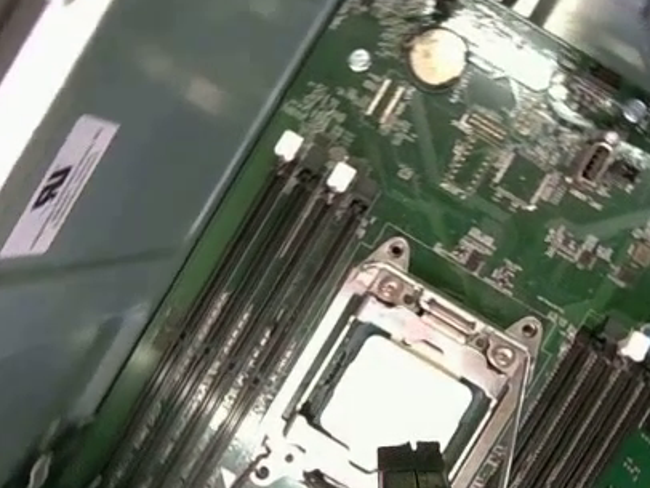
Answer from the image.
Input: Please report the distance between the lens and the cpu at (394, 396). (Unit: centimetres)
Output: 22.1
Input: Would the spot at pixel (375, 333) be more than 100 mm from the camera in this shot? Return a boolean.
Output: True
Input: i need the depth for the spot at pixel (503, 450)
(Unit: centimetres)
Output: 22.4
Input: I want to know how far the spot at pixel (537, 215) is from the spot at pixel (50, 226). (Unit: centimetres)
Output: 16.1
